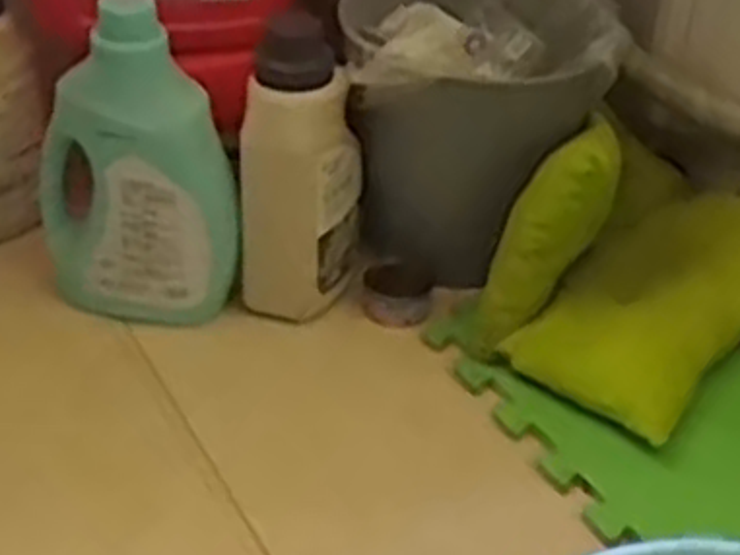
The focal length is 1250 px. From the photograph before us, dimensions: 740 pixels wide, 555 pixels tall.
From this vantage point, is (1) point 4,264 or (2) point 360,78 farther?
(1) point 4,264

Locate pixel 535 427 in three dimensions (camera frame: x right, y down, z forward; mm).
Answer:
(140, 127, 1052)

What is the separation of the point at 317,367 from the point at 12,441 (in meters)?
0.272

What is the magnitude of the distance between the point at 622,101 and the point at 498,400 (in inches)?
16.89

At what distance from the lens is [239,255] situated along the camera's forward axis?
1119 millimetres

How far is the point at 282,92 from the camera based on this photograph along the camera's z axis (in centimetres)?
104.7

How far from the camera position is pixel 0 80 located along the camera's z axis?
45.57 inches

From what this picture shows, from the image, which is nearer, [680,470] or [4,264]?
[680,470]

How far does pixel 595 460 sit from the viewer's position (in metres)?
1.015

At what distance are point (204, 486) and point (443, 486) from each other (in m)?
0.191

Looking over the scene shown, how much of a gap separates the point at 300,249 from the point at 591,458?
316mm

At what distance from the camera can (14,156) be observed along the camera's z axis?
46.71 inches

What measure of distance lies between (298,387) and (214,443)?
0.104 m

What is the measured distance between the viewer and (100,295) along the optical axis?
1.135m

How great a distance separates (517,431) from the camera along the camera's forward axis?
3.465ft

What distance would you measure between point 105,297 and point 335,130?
0.846ft

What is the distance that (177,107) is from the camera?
3.446ft

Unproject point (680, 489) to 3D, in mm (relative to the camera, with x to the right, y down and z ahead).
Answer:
(250, 171, 997)

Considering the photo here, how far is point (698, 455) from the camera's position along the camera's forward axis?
3.353 feet

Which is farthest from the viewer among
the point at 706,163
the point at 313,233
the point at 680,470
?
the point at 706,163

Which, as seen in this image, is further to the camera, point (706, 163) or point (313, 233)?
point (706, 163)

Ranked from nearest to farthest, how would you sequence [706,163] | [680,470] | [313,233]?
[680,470] < [313,233] < [706,163]

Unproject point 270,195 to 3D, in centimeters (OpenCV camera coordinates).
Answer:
(-8.6, -7.2, 109.3)
